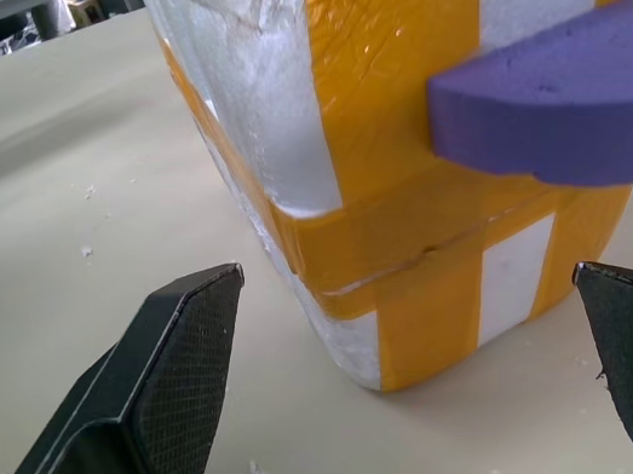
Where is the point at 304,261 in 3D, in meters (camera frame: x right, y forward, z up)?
(-0.003, 0.138, -0.007)

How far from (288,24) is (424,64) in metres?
0.03

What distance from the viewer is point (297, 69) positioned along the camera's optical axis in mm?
95

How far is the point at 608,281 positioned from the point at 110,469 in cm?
9.0

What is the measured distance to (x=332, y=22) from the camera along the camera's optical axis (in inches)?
3.55

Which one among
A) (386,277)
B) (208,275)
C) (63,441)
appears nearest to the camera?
(63,441)

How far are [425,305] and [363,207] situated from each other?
0.256ft

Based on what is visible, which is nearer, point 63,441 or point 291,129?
point 63,441

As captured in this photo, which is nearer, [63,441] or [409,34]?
[63,441]

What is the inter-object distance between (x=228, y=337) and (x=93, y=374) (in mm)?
31

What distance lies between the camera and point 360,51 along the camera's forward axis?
0.10 m

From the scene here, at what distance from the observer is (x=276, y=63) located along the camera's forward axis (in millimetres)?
97

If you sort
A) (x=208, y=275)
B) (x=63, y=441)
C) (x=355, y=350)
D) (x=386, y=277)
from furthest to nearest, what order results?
(x=355, y=350), (x=386, y=277), (x=208, y=275), (x=63, y=441)

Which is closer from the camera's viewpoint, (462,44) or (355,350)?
(462,44)

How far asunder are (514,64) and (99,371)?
3.83 inches

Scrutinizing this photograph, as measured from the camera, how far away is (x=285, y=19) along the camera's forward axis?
90 millimetres

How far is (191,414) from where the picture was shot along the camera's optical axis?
7.4cm

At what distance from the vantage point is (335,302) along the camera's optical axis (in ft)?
0.53

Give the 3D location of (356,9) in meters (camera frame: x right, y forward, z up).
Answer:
(0.008, 0.090, 0.043)

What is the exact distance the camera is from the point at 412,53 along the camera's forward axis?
0.327 ft

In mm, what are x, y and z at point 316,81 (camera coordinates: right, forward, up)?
(0, 96, 31)

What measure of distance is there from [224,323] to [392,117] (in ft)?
0.19

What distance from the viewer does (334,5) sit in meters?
0.09
